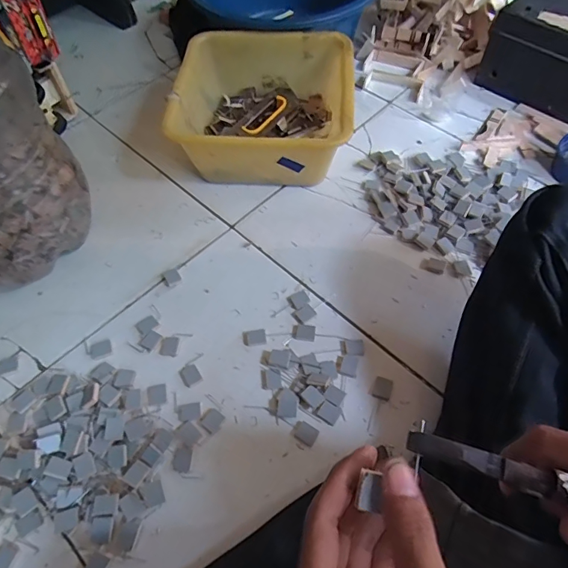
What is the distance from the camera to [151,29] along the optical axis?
979 mm

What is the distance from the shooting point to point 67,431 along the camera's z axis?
19.56 inches

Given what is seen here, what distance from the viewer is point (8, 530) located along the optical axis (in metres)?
0.46

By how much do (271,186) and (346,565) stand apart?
0.56 m

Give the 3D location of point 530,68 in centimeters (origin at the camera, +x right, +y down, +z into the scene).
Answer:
(41.8, -36.5, 74.5)

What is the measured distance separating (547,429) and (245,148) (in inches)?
19.85

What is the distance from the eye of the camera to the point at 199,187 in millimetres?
713

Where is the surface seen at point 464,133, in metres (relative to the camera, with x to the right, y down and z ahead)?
(0.313, -0.261, 0.761)

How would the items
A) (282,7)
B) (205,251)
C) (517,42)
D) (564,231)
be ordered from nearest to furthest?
1. (564,231)
2. (205,251)
3. (517,42)
4. (282,7)

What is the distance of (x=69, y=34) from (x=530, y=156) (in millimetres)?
958

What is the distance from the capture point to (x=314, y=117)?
76.0 cm

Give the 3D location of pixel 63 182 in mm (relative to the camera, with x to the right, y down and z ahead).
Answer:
(-284, -130, 565)

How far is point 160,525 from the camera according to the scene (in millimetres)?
458

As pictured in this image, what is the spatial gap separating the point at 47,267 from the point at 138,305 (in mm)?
128

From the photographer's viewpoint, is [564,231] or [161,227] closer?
[564,231]

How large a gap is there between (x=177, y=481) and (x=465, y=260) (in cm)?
47.3

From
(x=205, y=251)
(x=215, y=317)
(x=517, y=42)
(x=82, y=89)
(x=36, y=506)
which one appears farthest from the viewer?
(x=82, y=89)

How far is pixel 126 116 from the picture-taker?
0.81m

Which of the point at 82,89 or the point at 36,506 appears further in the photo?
the point at 82,89

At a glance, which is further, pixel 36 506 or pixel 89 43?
pixel 89 43

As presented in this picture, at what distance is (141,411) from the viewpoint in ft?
1.71

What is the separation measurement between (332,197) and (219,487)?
445 millimetres

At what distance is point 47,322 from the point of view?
0.59 metres
